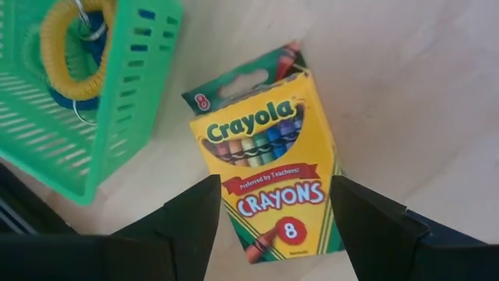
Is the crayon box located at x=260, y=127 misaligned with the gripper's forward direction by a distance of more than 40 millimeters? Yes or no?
No
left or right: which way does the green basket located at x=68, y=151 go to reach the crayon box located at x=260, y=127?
Right
